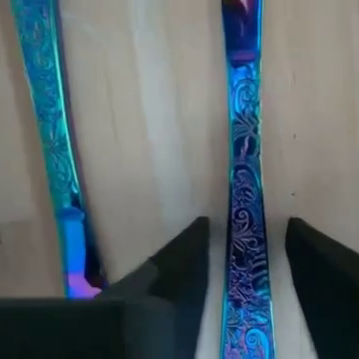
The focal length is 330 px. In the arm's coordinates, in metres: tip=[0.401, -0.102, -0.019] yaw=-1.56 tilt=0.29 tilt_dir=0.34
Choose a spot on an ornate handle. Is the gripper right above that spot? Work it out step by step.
Ornate handle: pixel (244, 149)
Going straight down, the gripper lands at: (253, 235)
Gap right in the picture ≈ -0.004 m
Gap up in the picture ≈ 0.028 m
Picture right, in the arm's axes = (cos(yaw), sin(yaw)) = (cos(-1.56), sin(-1.56)) = (0.011, -1.000)
Picture up, in the arm's axes = (-sin(yaw), cos(yaw)) = (1.000, 0.011)
Move = gap right × picture right + gap up × picture up = -0.004 × (0.011, -1.000) + 0.028 × (1.000, 0.011) = (0.028, 0.004) m
Goal = tip + move = (0.401, -0.102) + (0.028, 0.004) = (0.429, -0.098) m
Length of the move = √(0.028² + 0.004²) = 0.028 m
Lined up (within 0.02 m)? 0.028 ≥ 0.02, so no
